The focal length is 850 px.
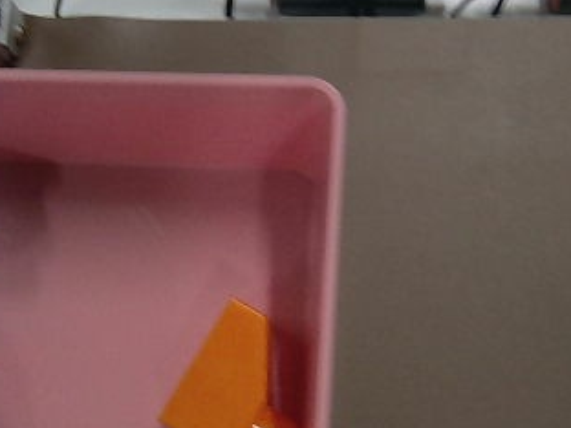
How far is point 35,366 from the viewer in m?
0.411

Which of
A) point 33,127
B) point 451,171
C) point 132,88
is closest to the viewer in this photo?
point 132,88

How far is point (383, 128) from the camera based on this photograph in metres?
0.432

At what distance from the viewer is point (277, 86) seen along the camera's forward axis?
33.2cm

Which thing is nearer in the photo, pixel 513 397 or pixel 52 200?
pixel 513 397

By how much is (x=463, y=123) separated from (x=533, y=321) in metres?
0.104

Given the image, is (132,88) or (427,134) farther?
(427,134)

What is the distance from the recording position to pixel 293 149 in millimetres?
398

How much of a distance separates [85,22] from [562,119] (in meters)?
0.254

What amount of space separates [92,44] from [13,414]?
193 millimetres

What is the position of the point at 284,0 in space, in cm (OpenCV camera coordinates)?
(-0.1, -13.5, 53.4)

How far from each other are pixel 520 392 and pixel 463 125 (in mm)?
134

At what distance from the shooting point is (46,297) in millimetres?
418

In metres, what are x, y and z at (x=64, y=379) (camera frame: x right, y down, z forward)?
(-0.106, 0.080, 0.408)

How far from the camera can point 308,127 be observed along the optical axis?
366 mm

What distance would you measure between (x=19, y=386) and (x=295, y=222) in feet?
0.512

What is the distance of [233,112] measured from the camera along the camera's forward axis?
0.359m

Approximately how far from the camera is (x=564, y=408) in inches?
15.66

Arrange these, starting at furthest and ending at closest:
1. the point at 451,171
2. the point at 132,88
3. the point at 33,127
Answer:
the point at 451,171
the point at 33,127
the point at 132,88

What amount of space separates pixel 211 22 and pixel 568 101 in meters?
0.189

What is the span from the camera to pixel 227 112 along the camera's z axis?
35.9 centimetres

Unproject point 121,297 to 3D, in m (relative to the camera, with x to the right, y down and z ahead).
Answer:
(-0.081, 0.041, 0.416)

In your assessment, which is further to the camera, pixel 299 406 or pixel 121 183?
pixel 121 183
